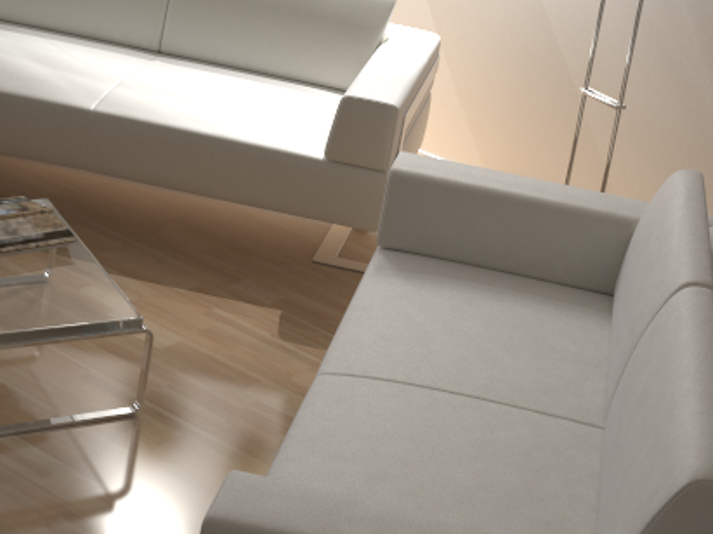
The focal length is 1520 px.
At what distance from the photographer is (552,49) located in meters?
5.28

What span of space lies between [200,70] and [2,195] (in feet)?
2.31

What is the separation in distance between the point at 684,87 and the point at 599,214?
1416 millimetres

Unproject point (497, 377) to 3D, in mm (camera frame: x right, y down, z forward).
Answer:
(297, 225, 3303)

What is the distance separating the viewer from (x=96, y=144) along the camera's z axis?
452 centimetres

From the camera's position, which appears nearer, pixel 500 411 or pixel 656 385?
pixel 656 385

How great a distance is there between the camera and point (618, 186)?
5.27 meters

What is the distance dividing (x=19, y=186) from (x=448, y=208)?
5.43 ft

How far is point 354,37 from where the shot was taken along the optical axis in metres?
4.91

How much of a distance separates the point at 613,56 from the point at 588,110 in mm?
218

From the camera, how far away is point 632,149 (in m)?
5.20

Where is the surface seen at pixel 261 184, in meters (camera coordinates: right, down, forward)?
(-0.27, -0.24, 4.47)

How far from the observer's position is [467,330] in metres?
3.48

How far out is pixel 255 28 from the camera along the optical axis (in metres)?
4.95

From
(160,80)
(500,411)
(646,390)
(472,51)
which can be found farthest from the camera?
(472,51)

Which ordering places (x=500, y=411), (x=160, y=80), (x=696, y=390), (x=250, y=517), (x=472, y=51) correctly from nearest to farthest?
(x=250, y=517) < (x=696, y=390) < (x=500, y=411) < (x=160, y=80) < (x=472, y=51)

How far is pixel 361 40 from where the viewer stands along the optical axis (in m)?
4.90

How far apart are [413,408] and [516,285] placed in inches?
28.0

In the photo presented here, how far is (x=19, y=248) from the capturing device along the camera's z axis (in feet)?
12.5

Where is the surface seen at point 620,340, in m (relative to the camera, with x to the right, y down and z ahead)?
(0.56, 0.16, 3.30)

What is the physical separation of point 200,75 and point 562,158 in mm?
1343

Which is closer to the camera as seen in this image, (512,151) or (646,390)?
(646,390)

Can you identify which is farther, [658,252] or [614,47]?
[614,47]
